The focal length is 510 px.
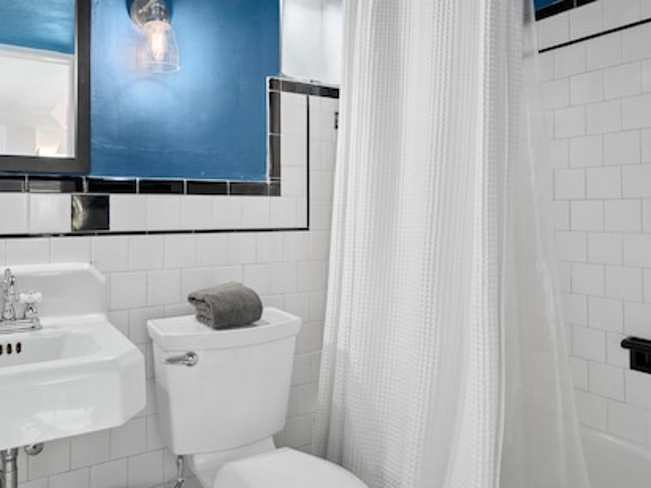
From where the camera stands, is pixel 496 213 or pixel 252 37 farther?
pixel 252 37

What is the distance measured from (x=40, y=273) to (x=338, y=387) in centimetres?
106

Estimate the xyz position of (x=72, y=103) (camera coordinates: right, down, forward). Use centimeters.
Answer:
(-80, -44, 151)

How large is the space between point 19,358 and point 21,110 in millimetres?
736

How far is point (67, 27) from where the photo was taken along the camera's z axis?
1495mm

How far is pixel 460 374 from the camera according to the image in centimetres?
151

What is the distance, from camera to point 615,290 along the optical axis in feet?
6.75

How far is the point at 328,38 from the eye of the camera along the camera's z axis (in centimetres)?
211

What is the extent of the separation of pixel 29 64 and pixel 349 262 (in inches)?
47.9

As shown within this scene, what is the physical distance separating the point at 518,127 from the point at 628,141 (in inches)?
33.0

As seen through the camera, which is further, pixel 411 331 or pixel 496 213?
pixel 411 331

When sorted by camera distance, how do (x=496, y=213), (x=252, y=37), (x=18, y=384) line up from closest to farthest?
1. (x=18, y=384)
2. (x=496, y=213)
3. (x=252, y=37)

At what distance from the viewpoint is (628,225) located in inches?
79.1

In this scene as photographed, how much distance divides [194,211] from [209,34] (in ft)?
2.11

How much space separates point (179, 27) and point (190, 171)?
50cm

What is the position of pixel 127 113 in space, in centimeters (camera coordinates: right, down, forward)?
(-65, -43, 161)

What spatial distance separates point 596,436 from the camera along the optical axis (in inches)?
80.8

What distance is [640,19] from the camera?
1.92 meters

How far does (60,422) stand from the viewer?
1064 millimetres

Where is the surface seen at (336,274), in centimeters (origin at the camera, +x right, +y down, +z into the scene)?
(3, 11, 190)

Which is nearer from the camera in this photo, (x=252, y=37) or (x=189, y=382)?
(x=189, y=382)

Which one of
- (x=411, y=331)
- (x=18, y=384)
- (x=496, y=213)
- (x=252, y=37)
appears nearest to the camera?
(x=18, y=384)

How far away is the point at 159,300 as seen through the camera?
170 cm
